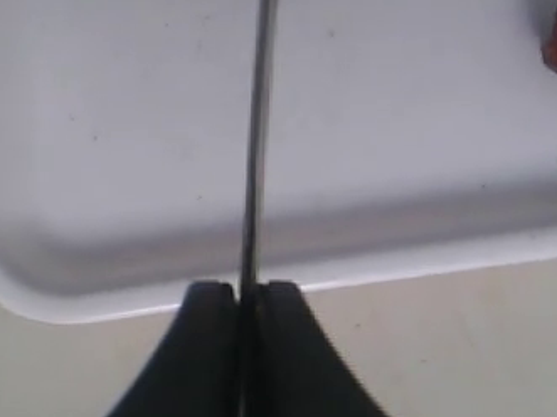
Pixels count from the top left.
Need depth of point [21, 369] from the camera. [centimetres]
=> Somewhere near 21.4 centimetres.
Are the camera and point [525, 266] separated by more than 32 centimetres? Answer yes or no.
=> No.
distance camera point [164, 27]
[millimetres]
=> I'd estimate 228 millimetres.
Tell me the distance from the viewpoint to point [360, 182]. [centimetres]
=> Depth: 21.5 centimetres.
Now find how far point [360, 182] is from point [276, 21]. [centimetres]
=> Estimated: 5.1 centimetres.
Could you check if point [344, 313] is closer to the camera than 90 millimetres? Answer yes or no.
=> No.
